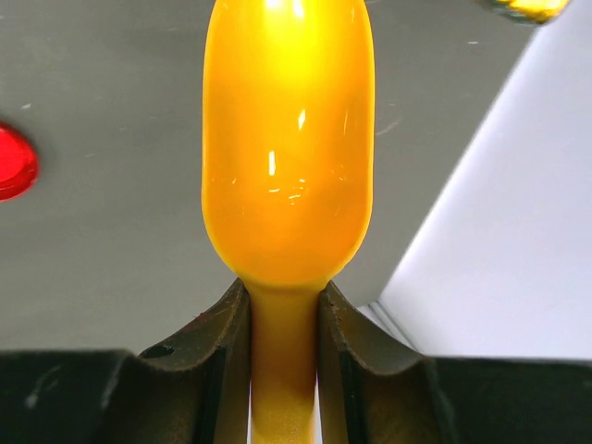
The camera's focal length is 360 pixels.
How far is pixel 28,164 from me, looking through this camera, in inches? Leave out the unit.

10.5

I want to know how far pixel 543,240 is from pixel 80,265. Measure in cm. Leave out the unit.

61.0

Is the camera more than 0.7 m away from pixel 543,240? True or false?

False

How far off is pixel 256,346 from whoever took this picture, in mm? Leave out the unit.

114

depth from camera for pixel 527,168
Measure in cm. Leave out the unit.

53.5

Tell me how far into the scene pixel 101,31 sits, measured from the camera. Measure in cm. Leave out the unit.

24.2

